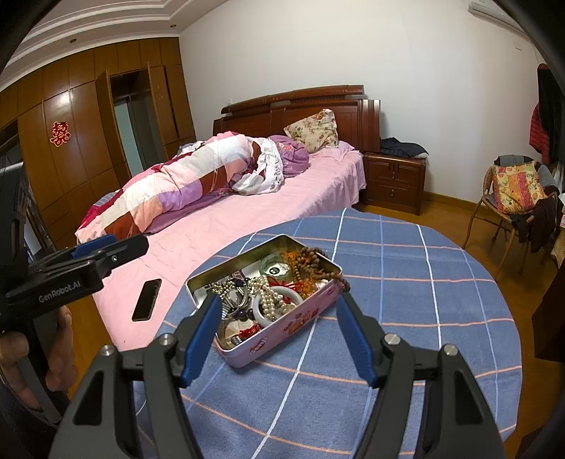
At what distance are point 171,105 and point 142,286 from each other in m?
3.020

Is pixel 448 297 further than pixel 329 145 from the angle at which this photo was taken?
No

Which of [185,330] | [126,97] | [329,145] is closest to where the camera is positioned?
[185,330]

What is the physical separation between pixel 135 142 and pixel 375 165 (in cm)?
359.2

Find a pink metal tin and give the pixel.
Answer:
[281,337]

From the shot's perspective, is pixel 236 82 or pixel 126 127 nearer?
pixel 236 82

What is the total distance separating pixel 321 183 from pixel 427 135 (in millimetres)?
1325

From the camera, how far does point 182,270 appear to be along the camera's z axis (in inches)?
25.78

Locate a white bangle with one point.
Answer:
(284, 293)

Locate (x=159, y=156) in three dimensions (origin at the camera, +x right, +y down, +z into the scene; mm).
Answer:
(-1677, -1225, 2638)

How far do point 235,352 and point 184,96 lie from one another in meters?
3.625

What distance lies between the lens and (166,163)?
3.386 feet

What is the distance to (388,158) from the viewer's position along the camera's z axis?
147.6 cm

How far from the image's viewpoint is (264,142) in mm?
1302

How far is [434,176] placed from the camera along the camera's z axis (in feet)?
5.207

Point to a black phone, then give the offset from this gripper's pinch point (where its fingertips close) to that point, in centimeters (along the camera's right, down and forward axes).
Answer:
(147, 299), offset (-39.1, 13.9, 42.7)

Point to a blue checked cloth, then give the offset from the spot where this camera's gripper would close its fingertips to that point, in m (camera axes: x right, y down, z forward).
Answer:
(406, 282), offset (0.213, 0.031, 0.174)

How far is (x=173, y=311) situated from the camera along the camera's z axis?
0.318 meters

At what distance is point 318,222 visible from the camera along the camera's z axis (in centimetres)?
48.1

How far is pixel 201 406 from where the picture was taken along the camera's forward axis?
0.605ft

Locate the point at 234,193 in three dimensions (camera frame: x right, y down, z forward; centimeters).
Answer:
(-22.9, -27.0, 117.4)
